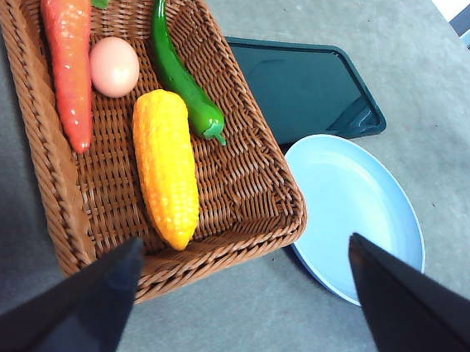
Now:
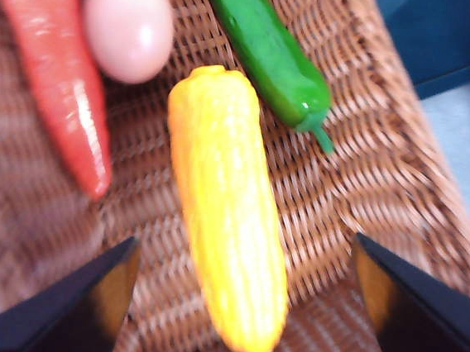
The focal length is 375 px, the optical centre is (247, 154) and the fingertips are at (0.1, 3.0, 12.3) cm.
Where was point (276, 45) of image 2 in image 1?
[195, 92]
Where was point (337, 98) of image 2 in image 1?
[227, 125]
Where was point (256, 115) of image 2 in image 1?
[187, 115]
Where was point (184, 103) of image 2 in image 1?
[148, 101]
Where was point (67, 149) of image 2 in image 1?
[69, 119]
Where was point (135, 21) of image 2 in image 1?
[120, 63]
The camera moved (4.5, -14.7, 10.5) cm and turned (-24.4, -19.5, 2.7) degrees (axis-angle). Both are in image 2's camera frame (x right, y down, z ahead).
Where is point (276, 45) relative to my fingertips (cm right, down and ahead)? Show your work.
Same point in image 1: (195, 92)
Lens distortion: small
With the camera's turn undone = (195, 92) rotated by (24.4, 19.5, -2.7) degrees = (321, -100)
Shift in y = -100 - 45 = -145 px
Pixels from centre = -100 - 154 = -254 px
Depth = (focal length * move down - pixels from centre * move ahead) / shift = (375 * (-14.7) - (-254) * 10.5) / (-145) = (-5512.5 - (-2667)) / (-145) = -2845.5 / (-145) = 19.6 cm
Right of the camera = (x - centre x) * depth / focal length = (276 - 247) * 19.6 / 375 = 1.5 cm
Down from the camera = (y - centre y) * depth / focal length = (45 - 154) * 19.6 / 375 = -5.7 cm
From the fingertips = (right, down, depth) - fingertips = (1.5, -5.7, 19.6) - (0.1, 3.0, 12.3) = (1.4, -8.7, 7.3) cm
Between the fingers? no
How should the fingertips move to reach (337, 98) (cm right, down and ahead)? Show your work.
Same point in image 1: (227, 125)
Lens distortion: small
With the camera's turn undone = (227, 125) rotated by (24.4, 19.5, -2.7) degrees = (360, -62)
Shift in y = -62 - 98 = -160 px
Pixels from centre = -62 - 154 = -216 px
Depth = (focal length * move down - pixels from centre * move ahead) / shift = (375 * (-14.7) - (-216) * 10.5) / (-160) = (-5512.5 - (-2268)) / (-160) = -3244.5 / (-160) = 20.3 cm
Right of the camera = (x - centre x) * depth / focal length = (337 - 247) * 20.3 / 375 = 4.9 cm
Down from the camera = (y - centre y) * depth / focal length = (98 - 154) * 20.3 / 375 = -3.0 cm
From the fingertips = (right, down, depth) - fingertips = (4.9, -3.0, 20.3) - (0.1, 3.0, 12.3) = (4.8, -6.0, 8.0) cm
Between the fingers? no
